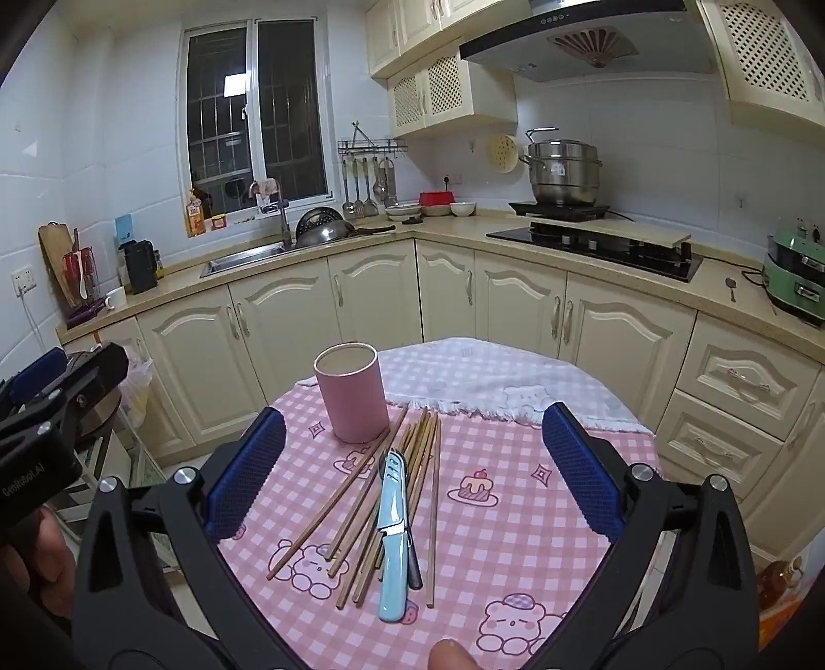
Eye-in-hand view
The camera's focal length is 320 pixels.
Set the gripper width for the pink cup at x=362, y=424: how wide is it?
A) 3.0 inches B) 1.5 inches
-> A)
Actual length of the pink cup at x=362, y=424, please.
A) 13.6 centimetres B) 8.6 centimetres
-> A)
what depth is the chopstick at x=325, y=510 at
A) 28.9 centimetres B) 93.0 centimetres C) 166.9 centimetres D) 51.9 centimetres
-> A)
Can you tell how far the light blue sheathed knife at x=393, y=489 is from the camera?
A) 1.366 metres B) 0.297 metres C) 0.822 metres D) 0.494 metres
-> B)
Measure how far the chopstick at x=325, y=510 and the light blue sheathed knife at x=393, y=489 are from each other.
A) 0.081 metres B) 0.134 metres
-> A)
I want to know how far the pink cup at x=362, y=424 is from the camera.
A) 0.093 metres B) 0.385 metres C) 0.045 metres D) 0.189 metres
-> B)
